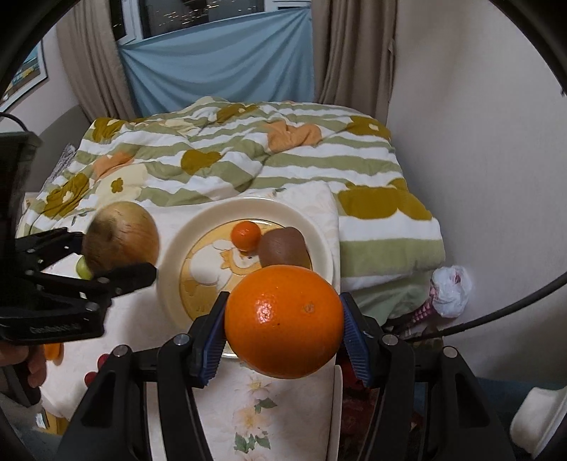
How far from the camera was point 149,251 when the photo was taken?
5.49 inches

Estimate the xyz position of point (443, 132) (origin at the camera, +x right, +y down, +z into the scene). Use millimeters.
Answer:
(565, -388, 540)

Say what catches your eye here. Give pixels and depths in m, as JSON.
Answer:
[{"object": "small tangerine", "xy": [245, 235], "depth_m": 0.249}, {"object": "kiwi", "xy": [284, 248], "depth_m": 0.225}]

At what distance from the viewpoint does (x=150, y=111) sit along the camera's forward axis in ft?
3.93

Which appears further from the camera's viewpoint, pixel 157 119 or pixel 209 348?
pixel 157 119

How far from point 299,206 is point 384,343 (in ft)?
0.86

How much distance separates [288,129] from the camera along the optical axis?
77.0 centimetres

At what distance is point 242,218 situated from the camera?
0.29 meters

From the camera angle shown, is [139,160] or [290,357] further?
[139,160]

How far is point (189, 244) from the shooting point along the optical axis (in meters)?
0.27

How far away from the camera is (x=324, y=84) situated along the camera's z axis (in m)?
1.02

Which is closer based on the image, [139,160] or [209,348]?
[209,348]

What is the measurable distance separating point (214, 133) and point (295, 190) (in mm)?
746

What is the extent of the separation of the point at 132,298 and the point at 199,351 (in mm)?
249

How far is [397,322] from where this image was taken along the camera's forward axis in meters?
0.65

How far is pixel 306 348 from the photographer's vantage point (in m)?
0.08

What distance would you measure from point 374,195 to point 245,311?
0.46 m

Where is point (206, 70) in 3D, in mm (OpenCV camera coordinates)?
(-506, -1124, 1017)
